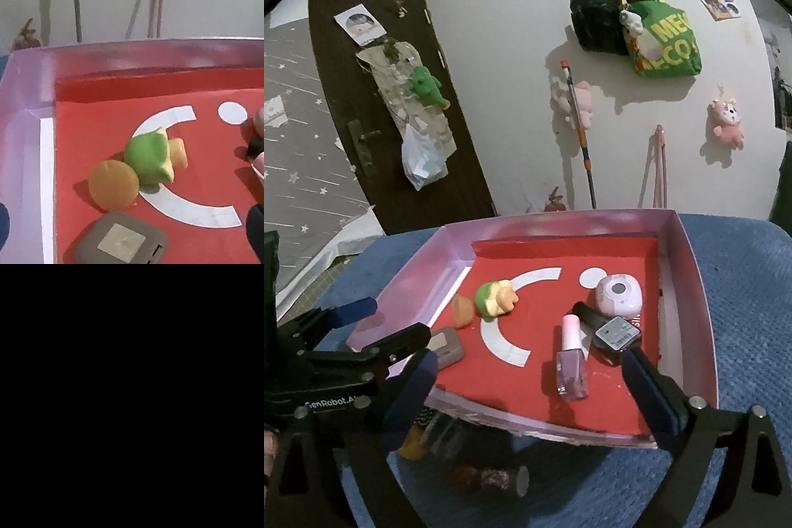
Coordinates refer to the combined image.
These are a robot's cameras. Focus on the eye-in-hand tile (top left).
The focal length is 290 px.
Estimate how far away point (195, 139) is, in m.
0.265
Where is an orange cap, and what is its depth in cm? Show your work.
Position in the image: (114, 185)
Edges: (88, 188), (138, 182)
Span in pixels = √((138 - 88)² + (188 - 182)²) = 50 px
Physical span ≈ 3.7 cm
Distance from the camera = focal length · physical span / span in pixels = 290 · 3.7 / 50 = 21.5 cm
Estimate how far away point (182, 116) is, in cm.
28.5
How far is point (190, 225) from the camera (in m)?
0.199
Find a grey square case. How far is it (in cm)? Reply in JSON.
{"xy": [121, 250], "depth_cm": 16.1}
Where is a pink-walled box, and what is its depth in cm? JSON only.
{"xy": [7, 177], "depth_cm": 19.0}
